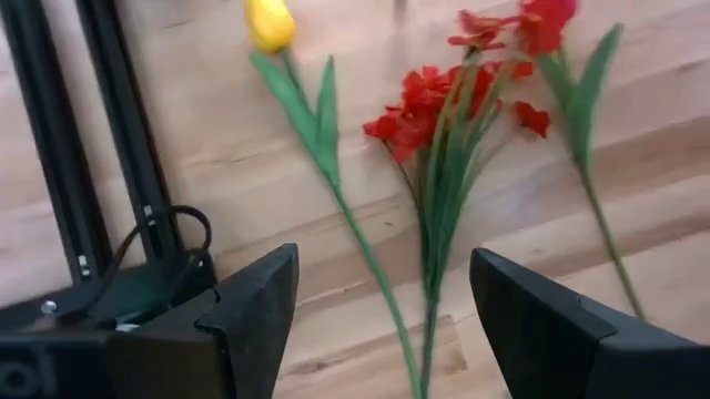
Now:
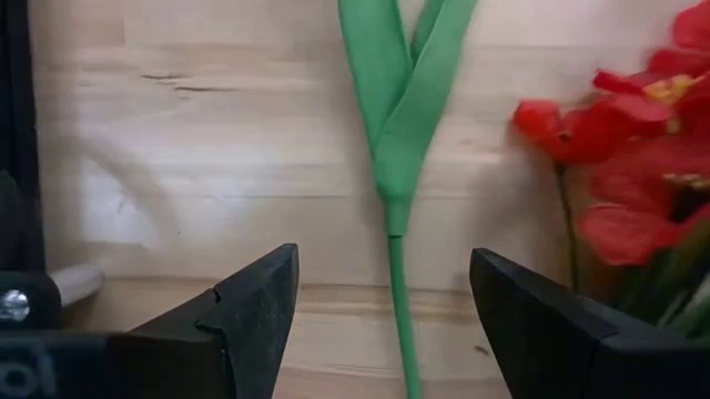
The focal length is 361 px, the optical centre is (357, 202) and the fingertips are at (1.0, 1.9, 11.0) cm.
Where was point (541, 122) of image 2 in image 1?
[372, 128]
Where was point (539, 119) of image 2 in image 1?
[371, 127]
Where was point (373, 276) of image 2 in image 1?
[333, 209]
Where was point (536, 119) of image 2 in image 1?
[370, 128]
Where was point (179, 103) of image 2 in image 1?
[234, 167]
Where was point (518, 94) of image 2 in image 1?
[362, 123]
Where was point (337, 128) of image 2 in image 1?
[299, 155]
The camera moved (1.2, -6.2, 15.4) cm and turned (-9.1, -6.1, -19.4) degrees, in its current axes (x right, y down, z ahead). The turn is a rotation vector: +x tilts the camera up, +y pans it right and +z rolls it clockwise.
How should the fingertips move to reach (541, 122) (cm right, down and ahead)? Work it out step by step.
Same point in image 1: (372, 128)
Lens distortion: small
Corrected for the turn = (372, 128) rotated by (9.1, 6.1, 19.4) degrees = (447, 82)
Disparity in x = 447 - 541 = -94 px
Pixels from centre = 447 - 357 = 90 px
Depth = (focal length * move right - pixels from centre * move ahead) / disparity = (361 * 1.2 - 90 * 15.4) / (-94) = (433.2 - 1386) / (-94) = -952.8 / (-94) = 10.1 cm
Right of the camera = (x - centre x) * depth / focal length = (541 - 357) * 10.1 / 361 = 5.1 cm
Down from the camera = (y - centre y) * depth / focal length = (122 - 202) * 10.1 / 361 = -2.2 cm
Offset = (right, down, depth) - fingertips = (5.1, -2.2, 10.1) - (1.0, 1.9, 11.0) = (4.1, -4.1, -0.9) cm
Between the fingers? no
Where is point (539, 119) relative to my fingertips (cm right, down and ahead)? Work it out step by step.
Same point in image 1: (371, 127)
Lens distortion: small
Corrected for the turn = (371, 127) rotated by (9.1, 6.1, 19.4) degrees = (446, 81)
Disparity in x = 446 - 539 = -93 px
Pixels from centre = 446 - 357 = 89 px
Depth = (focal length * move right - pixels from centre * move ahead) / disparity = (361 * 1.2 - 89 * 15.4) / (-93) = (433.2 - 1370.6) / (-93) = -937.4 / (-93) = 10.1 cm
Right of the camera = (x - centre x) * depth / focal length = (539 - 357) * 10.1 / 361 = 5.1 cm
Down from the camera = (y - centre y) * depth / focal length = (119 - 202) * 10.1 / 361 = -2.3 cm
Offset = (right, down, depth) - fingertips = (5.1, -2.3, 10.1) - (1.0, 1.9, 11.0) = (4.1, -4.2, -0.9) cm
Between the fingers? no
